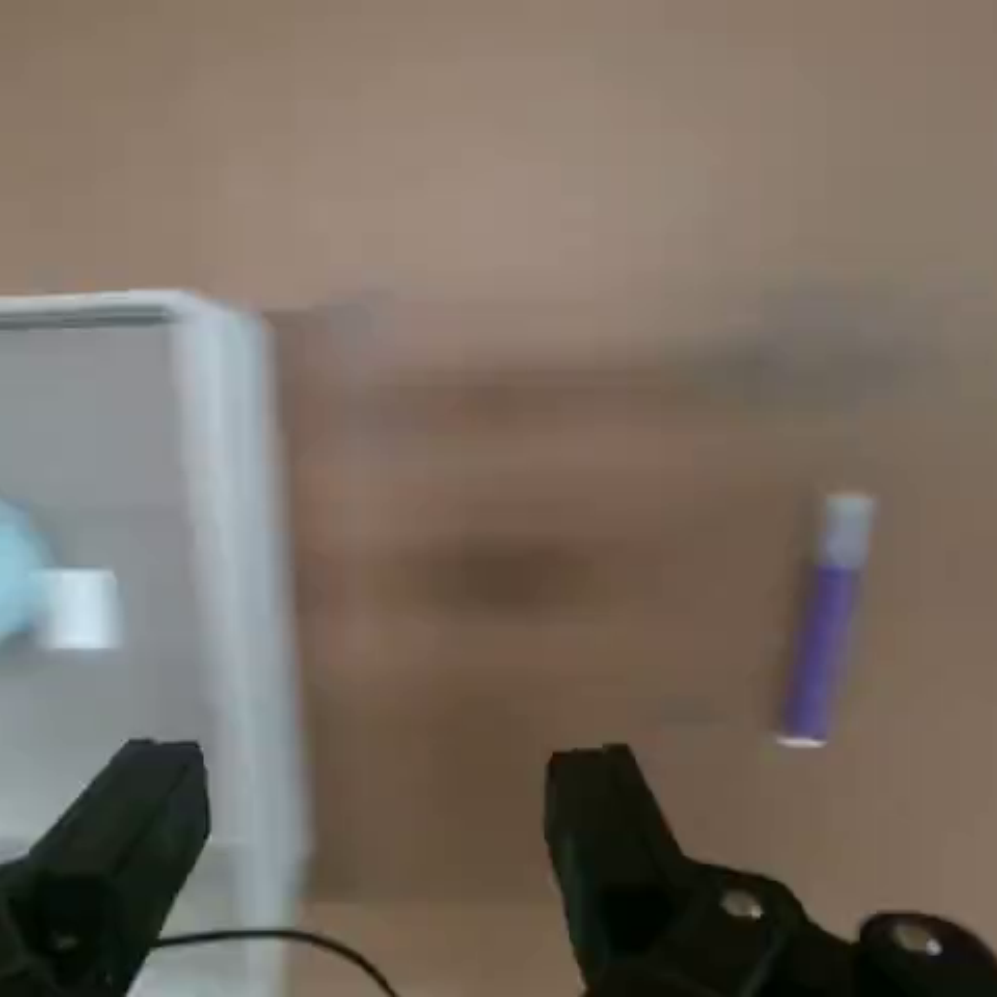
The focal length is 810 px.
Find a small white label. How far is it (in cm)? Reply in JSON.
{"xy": [79, 622], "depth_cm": 43.0}
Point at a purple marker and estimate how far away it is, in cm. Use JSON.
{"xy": [850, 509], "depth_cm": 37.9}
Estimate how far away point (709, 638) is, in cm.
40.4
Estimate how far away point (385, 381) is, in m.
0.384
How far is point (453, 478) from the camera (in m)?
0.394
